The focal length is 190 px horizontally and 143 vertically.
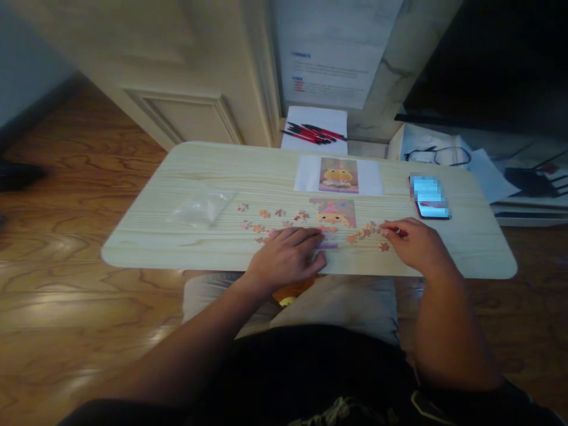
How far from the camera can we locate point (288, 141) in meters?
0.613

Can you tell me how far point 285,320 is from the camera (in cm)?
41.6

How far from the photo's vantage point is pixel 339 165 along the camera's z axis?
0.463m

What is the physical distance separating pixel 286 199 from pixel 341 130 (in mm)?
421

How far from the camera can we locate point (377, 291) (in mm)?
435

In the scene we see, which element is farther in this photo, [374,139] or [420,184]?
[374,139]

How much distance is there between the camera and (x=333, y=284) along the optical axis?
1.593ft

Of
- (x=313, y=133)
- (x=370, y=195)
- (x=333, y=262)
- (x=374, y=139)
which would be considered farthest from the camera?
(x=374, y=139)

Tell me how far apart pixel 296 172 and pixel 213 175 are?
18.1 centimetres

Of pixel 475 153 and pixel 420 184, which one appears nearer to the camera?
pixel 420 184

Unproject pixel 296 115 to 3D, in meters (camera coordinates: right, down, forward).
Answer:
(0.043, -0.441, 0.653)

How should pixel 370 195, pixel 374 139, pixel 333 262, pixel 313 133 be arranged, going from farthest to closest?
1. pixel 374 139
2. pixel 313 133
3. pixel 370 195
4. pixel 333 262

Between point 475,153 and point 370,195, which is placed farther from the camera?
point 475,153

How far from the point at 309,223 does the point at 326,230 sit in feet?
0.135

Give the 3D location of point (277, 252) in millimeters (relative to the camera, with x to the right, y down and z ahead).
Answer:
(-9, 84, 307)

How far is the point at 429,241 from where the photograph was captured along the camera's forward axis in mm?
243

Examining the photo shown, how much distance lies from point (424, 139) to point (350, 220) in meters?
0.696

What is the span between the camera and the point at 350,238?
1.179ft

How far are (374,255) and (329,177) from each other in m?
0.259

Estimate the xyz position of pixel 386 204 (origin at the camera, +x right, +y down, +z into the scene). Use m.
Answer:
(0.236, -0.028, 0.398)

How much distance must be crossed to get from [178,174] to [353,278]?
53.9cm

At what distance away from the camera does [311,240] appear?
324mm

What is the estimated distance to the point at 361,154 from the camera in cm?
78.8
